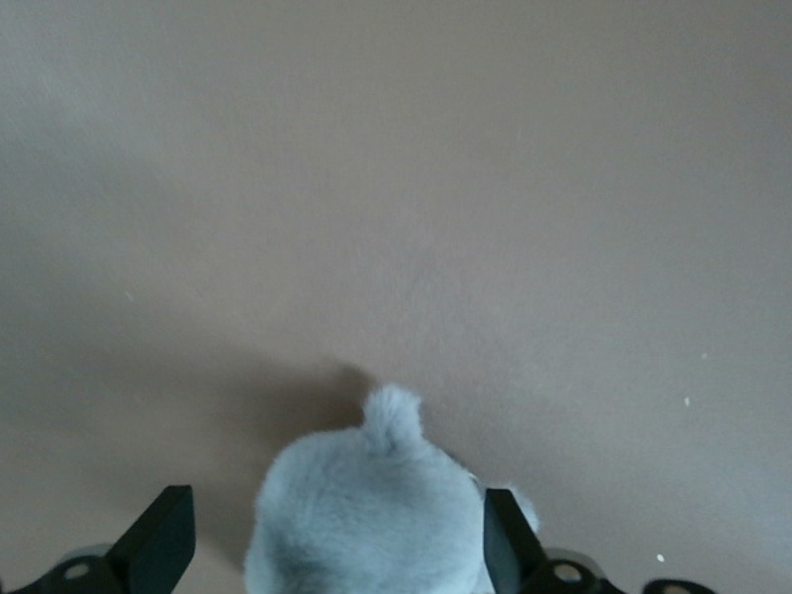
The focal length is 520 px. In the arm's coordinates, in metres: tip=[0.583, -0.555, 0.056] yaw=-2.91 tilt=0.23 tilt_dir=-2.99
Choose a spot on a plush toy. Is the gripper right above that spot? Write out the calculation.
Plush toy: at (368, 518)
Going straight down, the gripper lands at: (337, 516)
Gap right in the image ≈ 0.011 m
Gap up in the image ≈ -0.002 m
Image right, in the arm's axes = (cos(yaw), sin(yaw)) = (cos(-2.91), sin(-2.91)) = (-0.973, -0.230)
Image up, in the arm's axes = (-sin(yaw), cos(yaw)) = (0.230, -0.973)
Move = gap right · image right + gap up · image up = 0.011 · (-0.973, -0.230) + (-0.002) · (0.230, -0.973) = (-0.011, -0.001) m
Target = tip + move = (0.583, -0.555) + (-0.011, -0.001) = (0.572, -0.556) m
Length of the move = √((-0.011)² + (-0.001)²) = 0.011 m
Lined up (within 0.02 m)? 0.011 < 0.02, so yes
